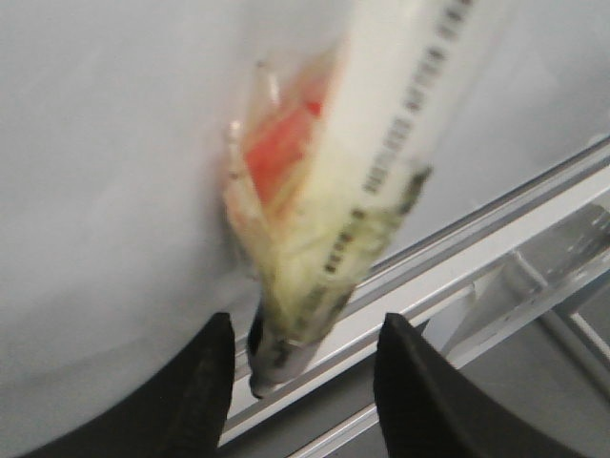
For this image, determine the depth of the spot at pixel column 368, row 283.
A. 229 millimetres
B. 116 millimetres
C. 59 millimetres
A
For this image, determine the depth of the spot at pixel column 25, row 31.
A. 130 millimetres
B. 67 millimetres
B
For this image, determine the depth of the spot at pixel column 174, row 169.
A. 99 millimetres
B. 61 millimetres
A
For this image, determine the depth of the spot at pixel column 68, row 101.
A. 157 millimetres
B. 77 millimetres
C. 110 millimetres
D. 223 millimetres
B
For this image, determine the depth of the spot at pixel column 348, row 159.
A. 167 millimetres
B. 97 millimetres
B
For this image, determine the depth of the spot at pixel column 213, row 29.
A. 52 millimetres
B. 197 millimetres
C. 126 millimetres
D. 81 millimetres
D
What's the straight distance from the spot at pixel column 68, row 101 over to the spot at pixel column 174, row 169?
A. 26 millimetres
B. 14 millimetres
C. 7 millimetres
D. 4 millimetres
A
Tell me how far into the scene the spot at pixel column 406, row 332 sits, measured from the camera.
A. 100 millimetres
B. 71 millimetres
A
